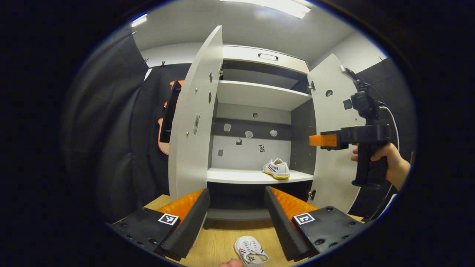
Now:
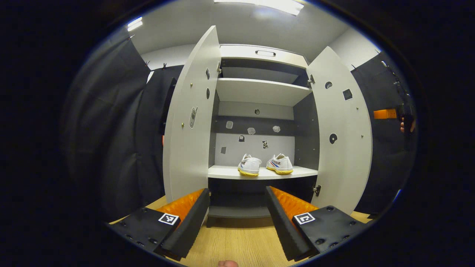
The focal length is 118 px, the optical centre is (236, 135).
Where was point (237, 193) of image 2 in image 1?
[235, 192]
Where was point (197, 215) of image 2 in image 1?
on the gripper
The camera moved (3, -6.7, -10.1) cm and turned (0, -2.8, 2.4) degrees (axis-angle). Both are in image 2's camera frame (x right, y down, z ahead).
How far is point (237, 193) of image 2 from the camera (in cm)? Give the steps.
In image 1: (235, 192)
Lens distortion: too large to triangulate
Depth by eye ≈ 70.2 cm
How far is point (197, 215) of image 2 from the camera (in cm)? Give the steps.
In image 1: it moves with the camera, so can't triangulate
Depth by eye ≈ 8.8 cm
